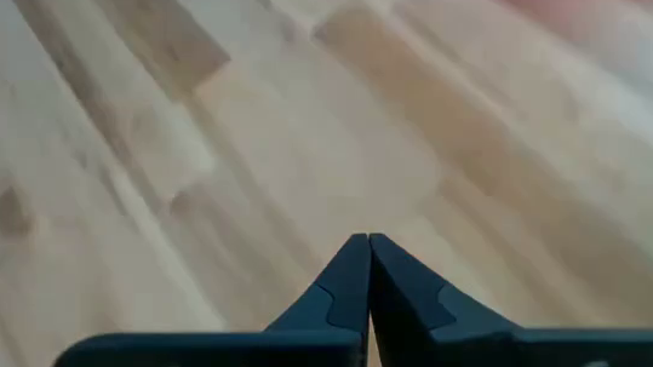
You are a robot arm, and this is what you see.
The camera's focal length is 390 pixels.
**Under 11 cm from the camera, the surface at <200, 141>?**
Nope.

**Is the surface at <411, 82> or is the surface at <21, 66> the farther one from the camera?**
surface at <21, 66>

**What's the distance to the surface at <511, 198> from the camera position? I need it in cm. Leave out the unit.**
18.3

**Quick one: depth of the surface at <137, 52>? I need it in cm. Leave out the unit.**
24.8

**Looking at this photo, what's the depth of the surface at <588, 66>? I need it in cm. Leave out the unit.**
19.8

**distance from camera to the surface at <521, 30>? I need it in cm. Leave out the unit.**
21.1

